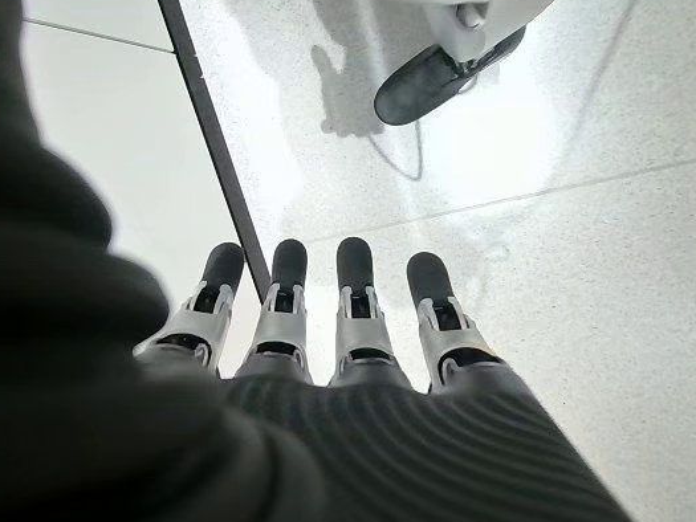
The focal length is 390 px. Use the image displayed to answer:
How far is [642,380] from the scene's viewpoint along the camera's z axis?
579 mm

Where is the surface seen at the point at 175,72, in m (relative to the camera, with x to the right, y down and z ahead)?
(-0.204, -0.225, 0.444)

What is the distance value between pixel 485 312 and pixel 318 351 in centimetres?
26.1

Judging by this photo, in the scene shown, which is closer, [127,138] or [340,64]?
[127,138]

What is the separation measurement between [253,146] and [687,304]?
588mm

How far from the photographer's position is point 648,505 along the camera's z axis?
2.092ft

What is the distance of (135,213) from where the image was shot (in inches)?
13.73

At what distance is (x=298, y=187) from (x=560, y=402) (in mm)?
484

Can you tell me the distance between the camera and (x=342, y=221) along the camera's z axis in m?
0.581

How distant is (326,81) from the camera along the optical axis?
0.521 m

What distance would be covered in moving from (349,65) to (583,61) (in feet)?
0.854

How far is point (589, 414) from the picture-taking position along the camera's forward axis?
60.9 centimetres

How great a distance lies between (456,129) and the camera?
51.6 cm

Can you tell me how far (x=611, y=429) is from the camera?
2.002ft

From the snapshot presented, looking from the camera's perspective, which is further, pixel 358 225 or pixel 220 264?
pixel 358 225

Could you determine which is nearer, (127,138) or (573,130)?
(127,138)

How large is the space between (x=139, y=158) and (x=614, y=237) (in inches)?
21.77

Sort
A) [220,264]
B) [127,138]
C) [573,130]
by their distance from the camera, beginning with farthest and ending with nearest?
[573,130], [127,138], [220,264]

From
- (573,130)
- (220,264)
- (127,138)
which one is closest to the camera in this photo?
(220,264)

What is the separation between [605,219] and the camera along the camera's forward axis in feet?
1.714

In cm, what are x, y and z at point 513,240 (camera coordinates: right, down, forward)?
(21.2, -2.7, 54.9)

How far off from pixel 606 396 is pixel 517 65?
45.4cm

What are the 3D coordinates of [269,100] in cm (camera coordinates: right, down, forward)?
(-11.0, -22.6, 54.0)
